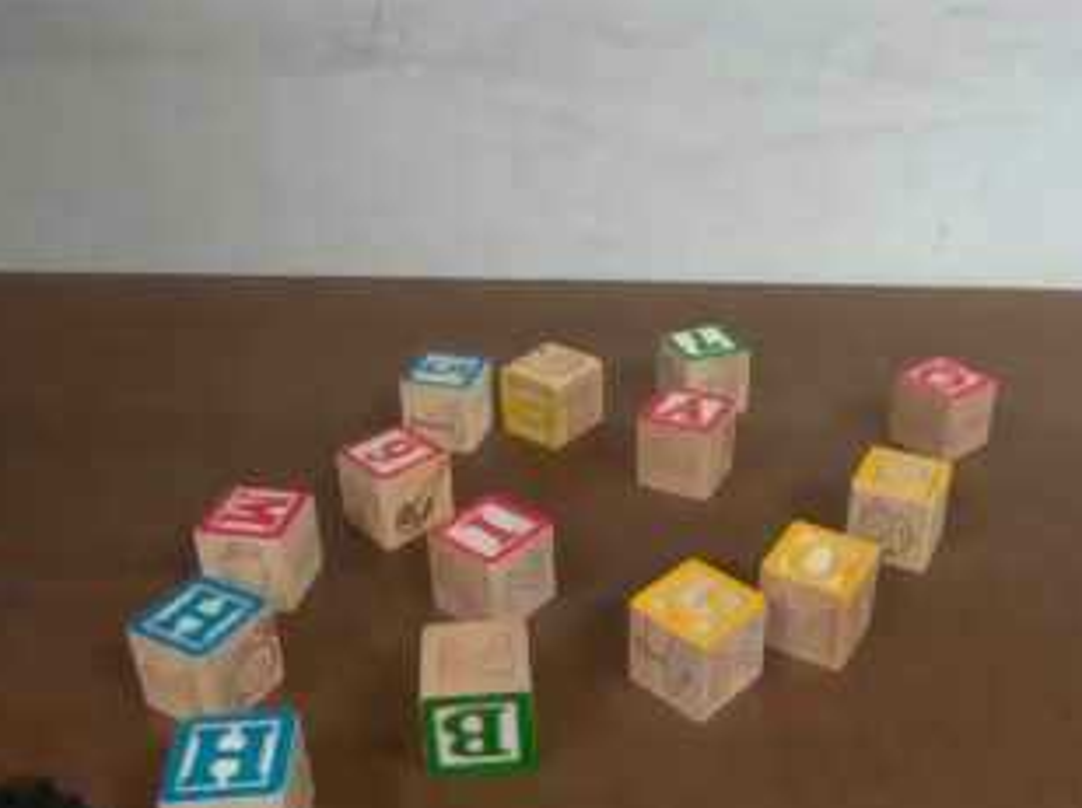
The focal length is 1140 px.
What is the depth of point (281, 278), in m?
0.632
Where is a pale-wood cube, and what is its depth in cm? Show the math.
Pixel: (397, 498)
Opposite edges: (392, 428), (400, 543)
Apparent size = sqrt((400 - 392)^2 + (543 - 428)^2) = 115 px
Real size ≈ 4.2 cm
Depth = focal length * real size / apparent size = 1140 * 4.2 / 115 = 41.6 cm
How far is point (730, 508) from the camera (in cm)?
43.7
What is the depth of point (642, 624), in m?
0.339
